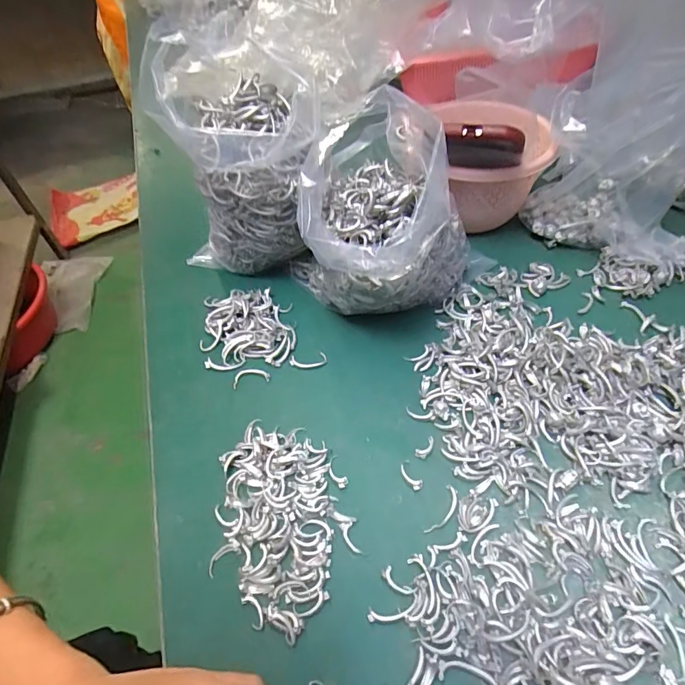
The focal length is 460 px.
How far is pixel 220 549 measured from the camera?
0.28 metres

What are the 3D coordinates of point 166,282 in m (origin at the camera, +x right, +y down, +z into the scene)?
(-0.181, -0.062, 0.467)

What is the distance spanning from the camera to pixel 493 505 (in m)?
0.29

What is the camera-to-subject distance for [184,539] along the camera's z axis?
293 millimetres

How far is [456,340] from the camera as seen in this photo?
1.258 feet

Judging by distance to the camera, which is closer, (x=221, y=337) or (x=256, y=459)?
(x=256, y=459)

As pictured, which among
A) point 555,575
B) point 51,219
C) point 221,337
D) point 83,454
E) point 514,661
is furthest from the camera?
point 51,219

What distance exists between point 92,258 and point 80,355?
1.407 feet

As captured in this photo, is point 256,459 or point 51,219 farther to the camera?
point 51,219

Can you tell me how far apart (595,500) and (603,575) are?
0.05 metres

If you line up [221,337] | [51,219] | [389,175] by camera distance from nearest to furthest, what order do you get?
[389,175] < [221,337] < [51,219]

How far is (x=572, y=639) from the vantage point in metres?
0.24

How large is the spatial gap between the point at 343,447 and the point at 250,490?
0.07 m

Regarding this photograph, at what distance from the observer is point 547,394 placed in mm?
339

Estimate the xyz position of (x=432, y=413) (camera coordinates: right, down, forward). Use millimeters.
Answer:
(67, 53, 338)

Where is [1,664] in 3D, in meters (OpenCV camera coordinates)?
(-0.169, 0.160, 0.226)

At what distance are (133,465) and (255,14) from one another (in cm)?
98.0

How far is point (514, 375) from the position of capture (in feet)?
1.16

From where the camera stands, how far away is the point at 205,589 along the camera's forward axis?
27.1 centimetres

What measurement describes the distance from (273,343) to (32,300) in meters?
1.25

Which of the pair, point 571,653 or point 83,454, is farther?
point 83,454

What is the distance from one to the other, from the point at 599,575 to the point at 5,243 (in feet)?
5.62

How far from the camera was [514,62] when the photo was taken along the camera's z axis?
0.54m
